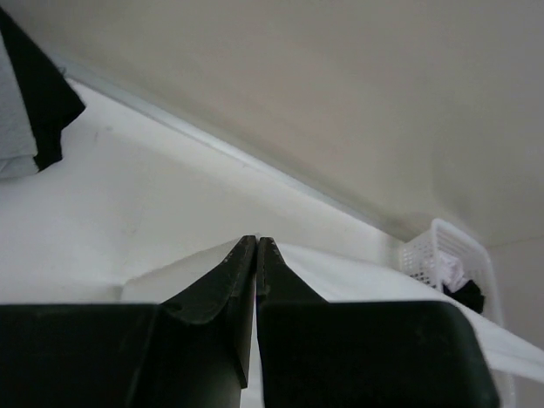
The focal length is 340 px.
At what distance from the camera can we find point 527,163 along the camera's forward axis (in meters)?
0.525

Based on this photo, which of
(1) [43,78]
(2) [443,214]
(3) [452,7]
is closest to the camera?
(3) [452,7]

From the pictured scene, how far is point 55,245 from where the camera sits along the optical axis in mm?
374

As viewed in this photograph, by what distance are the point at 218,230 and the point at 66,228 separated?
0.199 metres

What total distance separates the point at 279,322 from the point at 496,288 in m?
0.934

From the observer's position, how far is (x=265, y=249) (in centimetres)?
12.3

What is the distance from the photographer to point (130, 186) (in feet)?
1.467

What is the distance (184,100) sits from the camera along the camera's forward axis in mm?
496

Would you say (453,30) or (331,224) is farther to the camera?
(331,224)

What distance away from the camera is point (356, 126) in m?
0.499

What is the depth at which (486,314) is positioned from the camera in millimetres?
766

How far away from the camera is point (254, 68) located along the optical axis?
42.5cm

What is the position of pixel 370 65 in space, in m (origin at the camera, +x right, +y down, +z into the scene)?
(0.116, -0.162, 0.399)

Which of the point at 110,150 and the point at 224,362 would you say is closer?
the point at 224,362

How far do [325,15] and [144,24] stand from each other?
8.13 inches

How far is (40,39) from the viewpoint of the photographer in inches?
16.80

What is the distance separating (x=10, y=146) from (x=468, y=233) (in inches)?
33.34

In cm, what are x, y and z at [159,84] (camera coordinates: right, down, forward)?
(-15.7, -16.7, 47.1)

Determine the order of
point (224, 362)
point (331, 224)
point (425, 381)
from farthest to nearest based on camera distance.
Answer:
1. point (331, 224)
2. point (224, 362)
3. point (425, 381)

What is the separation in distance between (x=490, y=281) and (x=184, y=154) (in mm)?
748

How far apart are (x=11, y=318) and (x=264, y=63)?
0.425 meters

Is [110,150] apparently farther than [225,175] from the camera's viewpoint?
No

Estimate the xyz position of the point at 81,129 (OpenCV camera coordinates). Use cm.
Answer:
(-24.5, -9.6, 43.1)
